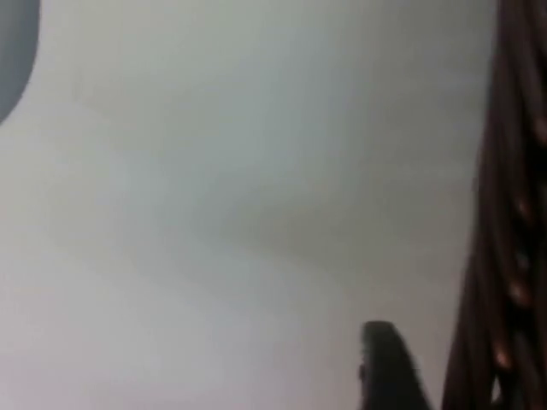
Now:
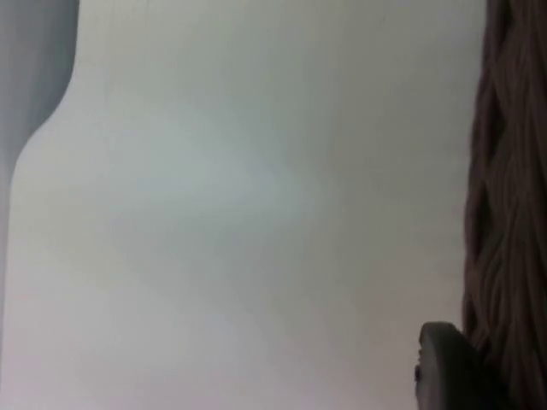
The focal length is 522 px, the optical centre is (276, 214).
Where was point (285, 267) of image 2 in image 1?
[300, 302]
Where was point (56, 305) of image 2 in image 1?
[24, 337]
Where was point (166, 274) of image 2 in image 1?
[152, 305]
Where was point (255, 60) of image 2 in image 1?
[265, 35]
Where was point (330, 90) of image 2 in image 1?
[362, 73]
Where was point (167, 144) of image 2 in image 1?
[153, 143]
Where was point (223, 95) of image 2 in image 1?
[223, 80]
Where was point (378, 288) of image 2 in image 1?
[422, 334]
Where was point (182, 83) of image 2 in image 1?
[172, 65]
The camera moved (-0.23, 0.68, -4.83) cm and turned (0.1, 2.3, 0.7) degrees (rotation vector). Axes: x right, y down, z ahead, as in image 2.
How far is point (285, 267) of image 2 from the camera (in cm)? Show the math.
Same point in image 1: (300, 302)
Lens distortion: small
Without the rotation = (300, 302) rotated by (-0.1, -2.3, -0.7) degrees = (280, 303)
Parallax in y = 303 - 267 = 36 px
Pixels from centre = 303 - 214 = 89 px
Depth = (focal length * move down - pixels from centre * move ahead) / parallax = (522 * 0.68 - 89 * (-4.83)) / 36 = (354.96 - (-429.87)) / 36 = 784.83 / 36 = 21.8 cm
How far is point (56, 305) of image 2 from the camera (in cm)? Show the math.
Same point in image 1: (24, 337)
Lens distortion: small
Without the rotation = (24, 337) rotated by (-0.1, -2.3, -0.7) degrees = (-1, 344)
Parallax in x = -1 - 56 = -57 px
Pixels from centre = -1 - 276 = -277 px
Depth = (focal length * move right - pixels from centre * move ahead) / parallax = (522 * (-0.23) - (-277) * (-4.83)) / (-57) = (-120.06 - 1337.91) / (-57) = -1457.97 / (-57) = 25.6 cm
